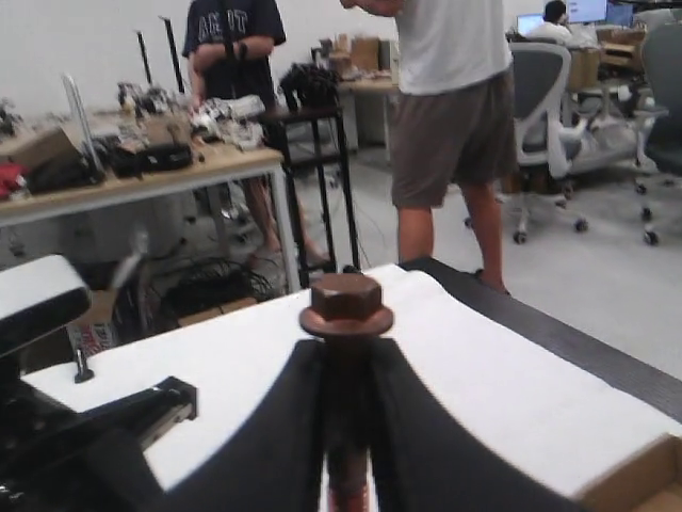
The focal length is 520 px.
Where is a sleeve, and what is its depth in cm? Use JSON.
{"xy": [269, 26], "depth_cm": 259.5}
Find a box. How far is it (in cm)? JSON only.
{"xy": [583, 77], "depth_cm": 304.5}
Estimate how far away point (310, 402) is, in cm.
8.8
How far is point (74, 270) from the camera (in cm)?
23.3
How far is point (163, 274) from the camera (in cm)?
268.3
